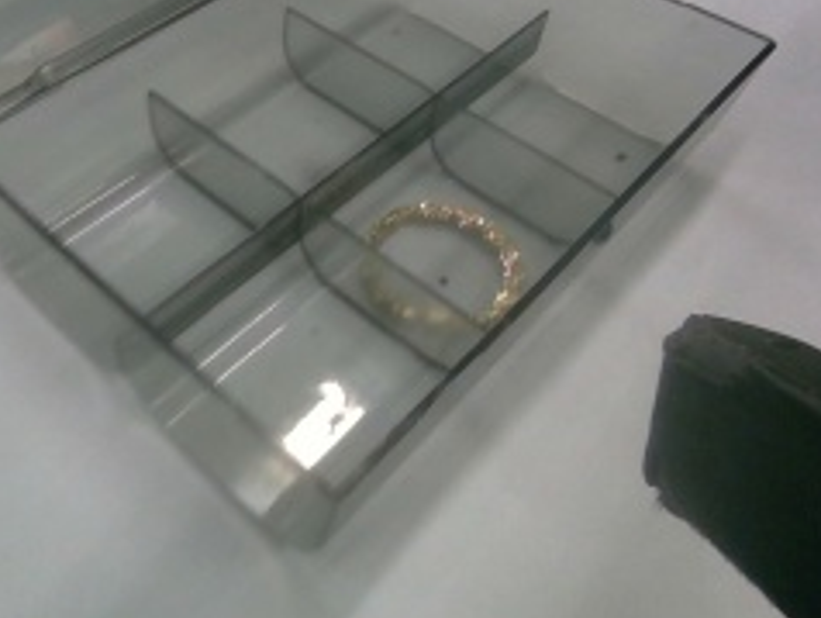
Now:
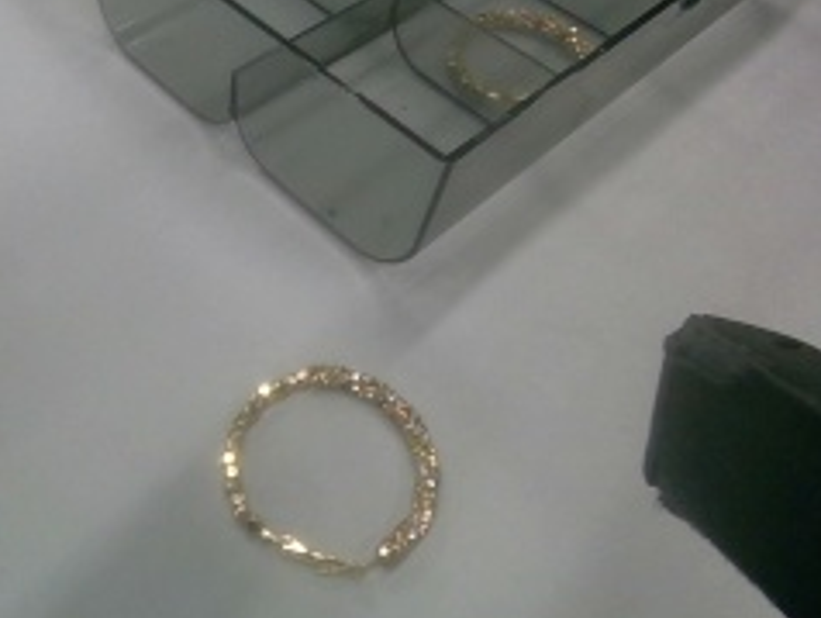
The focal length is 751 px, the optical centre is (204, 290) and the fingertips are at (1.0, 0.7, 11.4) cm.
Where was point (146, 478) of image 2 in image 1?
out of view
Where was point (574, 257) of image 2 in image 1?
[503, 510]
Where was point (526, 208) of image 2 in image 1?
[452, 446]
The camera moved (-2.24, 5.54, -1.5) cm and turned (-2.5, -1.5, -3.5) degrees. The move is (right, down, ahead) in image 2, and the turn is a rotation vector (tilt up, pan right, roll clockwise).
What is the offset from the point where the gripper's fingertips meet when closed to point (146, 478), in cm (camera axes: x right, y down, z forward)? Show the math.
Match in image 1: out of view, so can't triangulate
Depth by eye ≈ 15.4 cm
Right of the camera = (x − centre x) × depth / focal length = (146 − 204) × 15.4 / 751 = -1.2 cm
Down from the camera = (y − centre y) × depth / focal length = (478 − 290) × 15.4 / 751 = 3.9 cm
From the fingertips = (right, down, depth) − fingertips = (-1.2, 3.9, 15.4) − (1.0, 0.7, 11.4) = (-2.2, 3.2, 4.0) cm
Would closing now pinch that exact spot? no
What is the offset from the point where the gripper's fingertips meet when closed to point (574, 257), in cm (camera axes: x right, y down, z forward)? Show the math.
Match in image 1: (503, 510)
Lens distortion: small
Without the rotation = (503, 510) rotated by (2.5, 1.5, 3.5) degrees = (509, 495)
Disparity in y = 495 − 257 = 238 px
Pixels from centre = 495 − 290 = 205 px
Depth = (focal length × move down − pixels from centre × move ahead) / disparity = (751 × 5.54 − 205 × (-1.5)) / 238 = (4160.54 − (-307.5)) / 238 = 4468.04 / 238 = 18.8 cm
Right of the camera = (x − centre x) × depth / focal length = (574 − 204) × 18.8 / 751 = 9.3 cm
Down from the camera = (y − centre y) × depth / focal length = (257 − 290) × 18.8 / 751 = -0.8 cm
From the fingertips = (right, down, depth) − fingertips = (9.3, -0.8, 18.8) − (1.0, 0.7, 11.4) = (8.3, -1.5, 7.4) cm
Would closing now pinch that exact spot? no
